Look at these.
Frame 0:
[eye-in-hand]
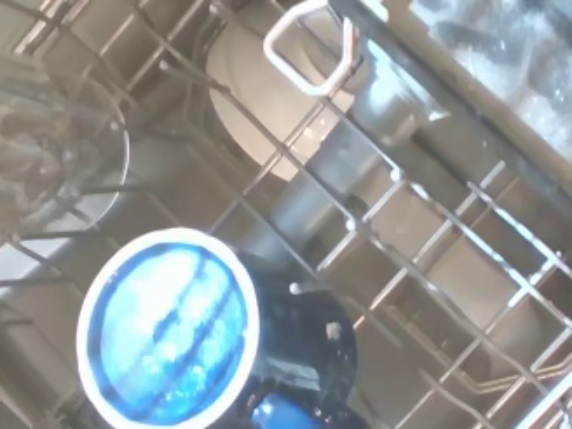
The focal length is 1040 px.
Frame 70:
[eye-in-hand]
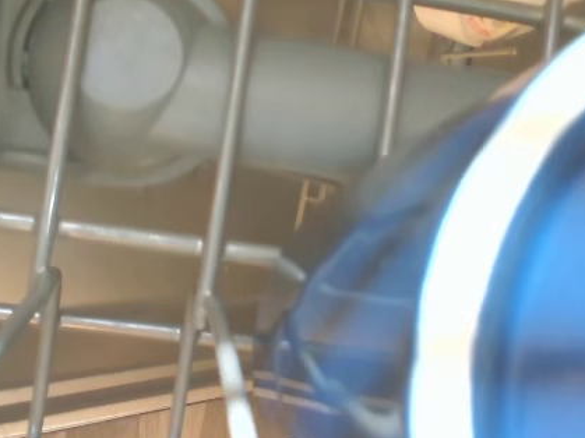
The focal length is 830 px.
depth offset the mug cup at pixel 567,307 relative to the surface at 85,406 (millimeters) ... -367
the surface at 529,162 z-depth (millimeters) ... 75
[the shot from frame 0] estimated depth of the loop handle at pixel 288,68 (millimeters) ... 506
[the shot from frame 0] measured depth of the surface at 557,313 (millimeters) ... 489
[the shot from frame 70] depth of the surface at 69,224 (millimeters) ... 163
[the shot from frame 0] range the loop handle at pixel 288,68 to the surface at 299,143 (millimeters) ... 46
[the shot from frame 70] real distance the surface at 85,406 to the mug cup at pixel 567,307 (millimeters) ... 401
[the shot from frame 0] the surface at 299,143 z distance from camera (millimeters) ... 537
